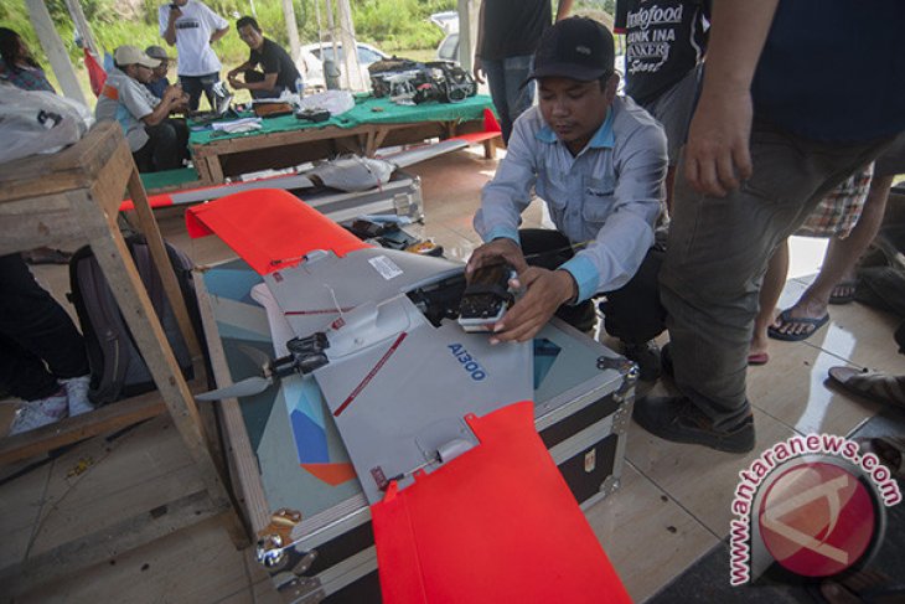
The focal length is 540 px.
The estimated depth of the red plastic part located at [269, 228] from the camera is 149 centimetres.
Of the gray shoe located at [691, 424] and the spot at [710, 268], nearest the camera position is the spot at [710, 268].
The depth of the black baseball cap is 119 centimetres.
The black bag has a depth from the camera of 128 centimetres.
As for the spot at [124, 275] and the white sneaker located at [40, 412], the farther away is the white sneaker located at [40, 412].
The distance from the camera to the spot at [161, 449] is 146 centimetres.
Straight-line distance, the black bag located at [114, 329] to the white sneaker located at [40, 412]: 38 centimetres.
A string stretched from the red plastic part located at [269, 228] to the black baseball cap located at [574, 51] would measure 90 centimetres.
